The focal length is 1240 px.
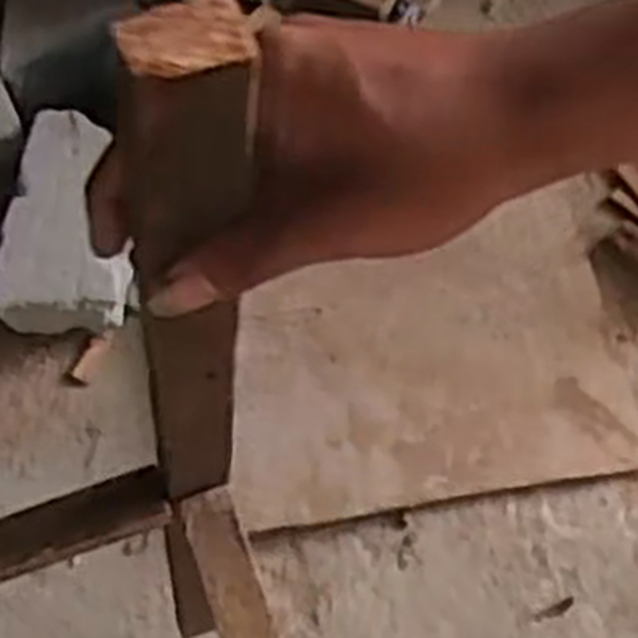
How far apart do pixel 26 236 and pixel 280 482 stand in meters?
0.311

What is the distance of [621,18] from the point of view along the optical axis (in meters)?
0.345

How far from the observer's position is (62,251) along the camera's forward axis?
1107 mm

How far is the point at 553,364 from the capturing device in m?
1.096

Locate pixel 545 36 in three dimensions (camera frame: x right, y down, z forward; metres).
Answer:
(0.061, -0.076, 0.351)

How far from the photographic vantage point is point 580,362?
1104mm

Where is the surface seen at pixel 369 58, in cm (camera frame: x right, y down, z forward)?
(1.4, -7.2, 35.7)

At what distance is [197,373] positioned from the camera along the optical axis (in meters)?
0.491

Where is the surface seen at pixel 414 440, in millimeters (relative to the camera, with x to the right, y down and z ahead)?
(82, 105, 1068)

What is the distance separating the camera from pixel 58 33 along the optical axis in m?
1.185

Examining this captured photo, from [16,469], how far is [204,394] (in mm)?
641

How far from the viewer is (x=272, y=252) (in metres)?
0.379

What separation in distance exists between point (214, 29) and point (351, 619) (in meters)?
0.795

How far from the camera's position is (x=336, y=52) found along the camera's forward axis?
0.360 m

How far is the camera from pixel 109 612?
1.036m
